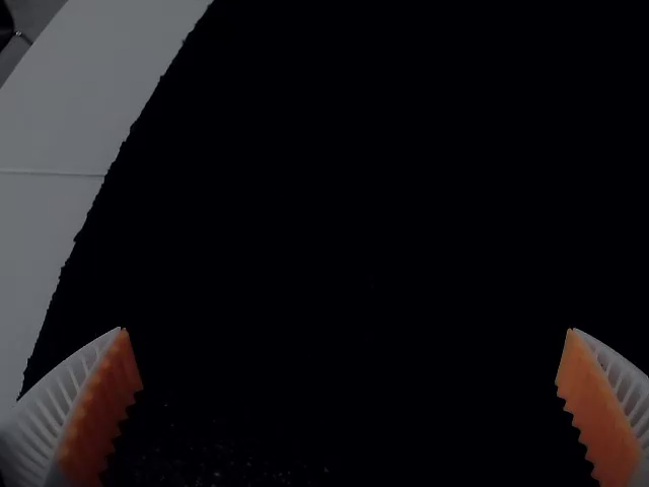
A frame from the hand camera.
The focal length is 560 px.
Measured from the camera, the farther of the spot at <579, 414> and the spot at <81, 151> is the spot at <81, 151>.
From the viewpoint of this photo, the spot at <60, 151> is 30.8 centimetres away.
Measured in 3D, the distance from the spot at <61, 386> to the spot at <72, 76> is 33.9 centimetres.
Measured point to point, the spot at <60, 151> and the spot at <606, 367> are 32.9 centimetres apart.
